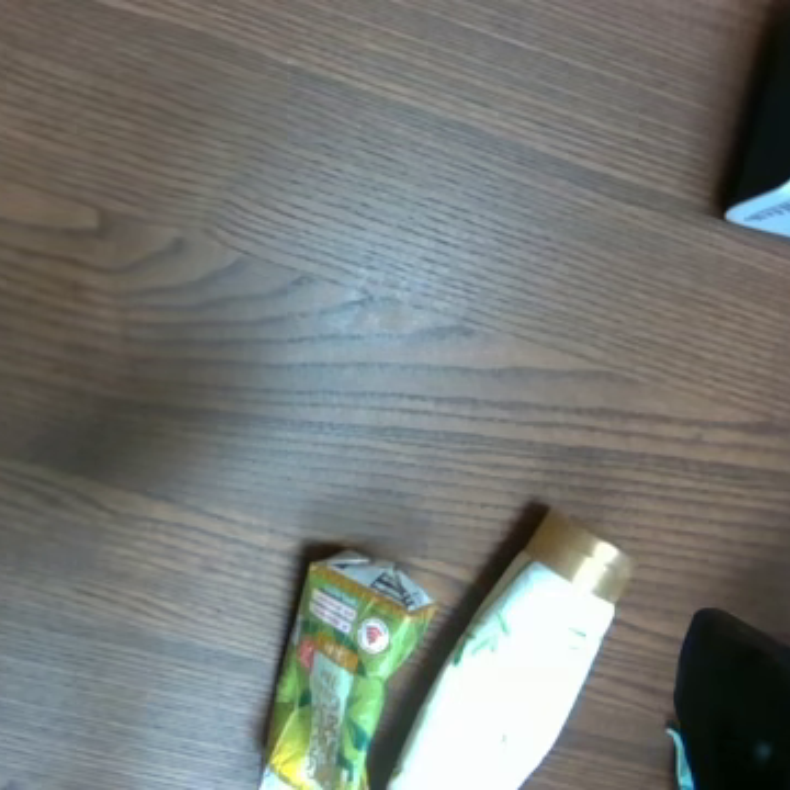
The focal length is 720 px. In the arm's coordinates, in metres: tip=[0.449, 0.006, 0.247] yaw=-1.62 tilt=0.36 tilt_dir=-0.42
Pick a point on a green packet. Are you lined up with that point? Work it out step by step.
Green packet: at (363, 606)
Going straight down, the gripper lands at: (216, 404)
Gap right in the picture ~ 0.063 m
Gap up in the picture ~ -0.084 m
Picture right, in the arm's axes = (cos(yaw), sin(yaw)) = (cos(-1.62), sin(-1.62)) = (-0.049, -0.999)
Picture up, in the arm's axes = (-sin(yaw), cos(yaw)) = (0.999, -0.049)
Move = gap right * picture right + gap up * picture up = 0.063 * (-0.049, -0.999) + (-0.084) * (0.999, -0.049) = (-0.087, -0.059) m
New position = tip + move = (0.449, 0.006) + (-0.087, -0.059) = (0.362, -0.053) m
Length of the move = sqrt((-0.087)**2 + (-0.059)**2) = 0.105 m
Lined up (within 0.02 m)? 0.105 >= 0.02, so no
